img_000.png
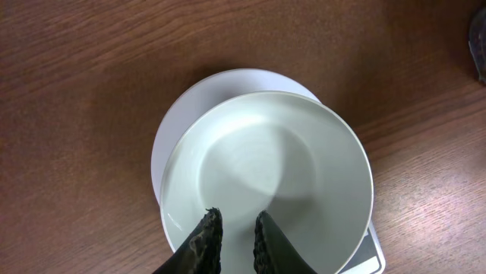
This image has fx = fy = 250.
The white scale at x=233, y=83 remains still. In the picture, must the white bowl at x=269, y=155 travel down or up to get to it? up
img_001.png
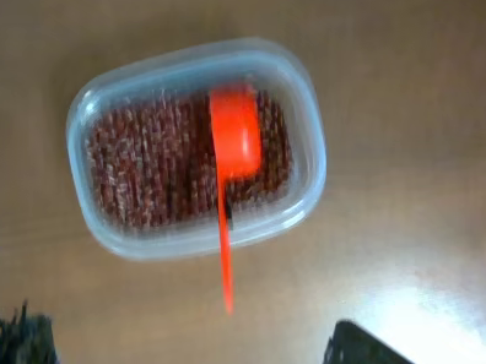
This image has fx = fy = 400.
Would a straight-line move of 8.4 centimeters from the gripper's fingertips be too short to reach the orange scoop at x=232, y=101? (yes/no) yes
